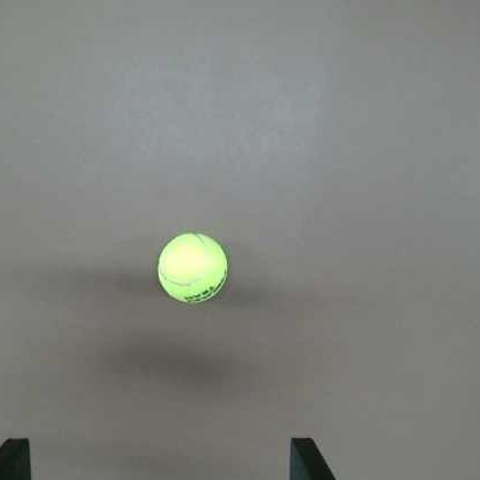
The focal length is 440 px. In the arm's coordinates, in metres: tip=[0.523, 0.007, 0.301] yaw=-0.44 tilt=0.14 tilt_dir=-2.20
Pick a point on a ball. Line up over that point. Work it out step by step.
Ball: at (192, 269)
Spot straight below the gripper: (184, 286)
Gap right in the picture ≈ 0.007 m
Gap up in the picture ≈ 0.015 m
Picture right, in the arm's axes = (cos(yaw), sin(yaw)) = (cos(-0.44), sin(-0.44)) = (0.905, -0.426)
Picture up, in the arm's axes = (-sin(yaw), cos(yaw)) = (0.426, 0.905)
Move = gap right × picture right + gap up × picture up = 0.007 × (0.905, -0.426) + 0.015 × (0.426, 0.905) = (0.013, 0.011) m
Target = tip + move = (0.523, 0.007) + (0.013, 0.011) = (0.536, 0.018) m
Length of the move = √(0.013² + 0.011²) = 0.017 m
Lined up already (within 0.02 m)? 0.017 < 0.02, so yes
